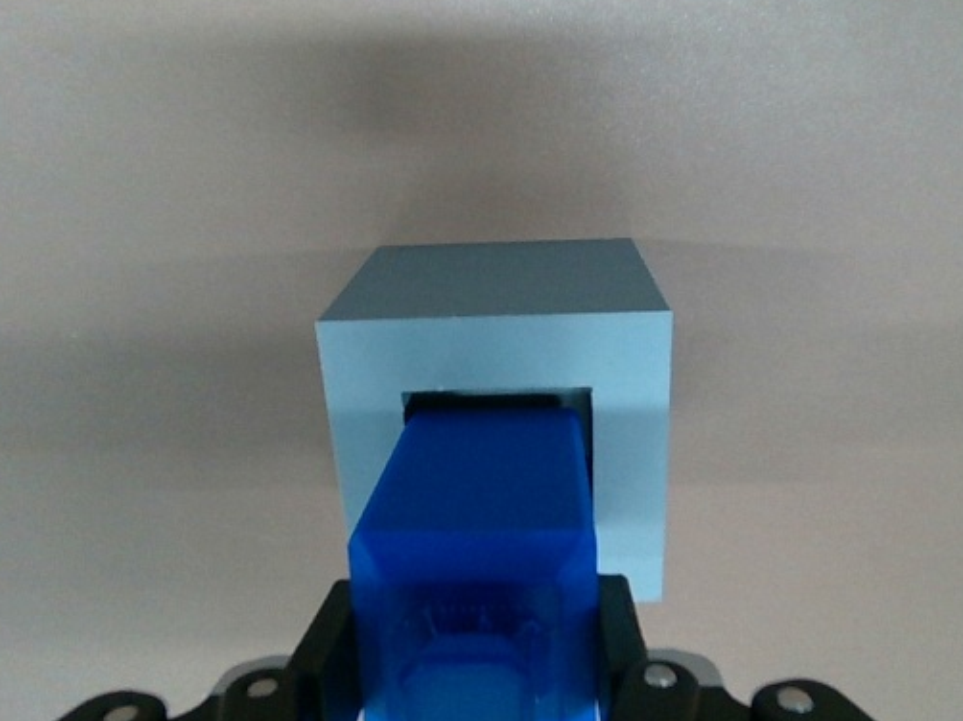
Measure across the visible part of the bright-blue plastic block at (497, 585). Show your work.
True size ≈ 4.5 cm
Edges: (354, 590), (598, 583)
Size in pixels = √((598 - 354)² + (590 - 583)²) = 244 px
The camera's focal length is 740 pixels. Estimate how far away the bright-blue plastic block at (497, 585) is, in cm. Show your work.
Distance from the camera = focal length × true size / size in pixels = 740 × 4.5 / 244 = 13.6 cm
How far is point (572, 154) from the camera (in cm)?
25.2
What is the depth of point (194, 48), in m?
0.24
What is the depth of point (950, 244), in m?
0.26
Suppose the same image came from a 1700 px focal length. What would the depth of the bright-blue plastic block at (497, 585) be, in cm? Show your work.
Distance from the camera = focal length × true size / size in pixels = 1700 × 4.5 / 244 = 31.4 cm
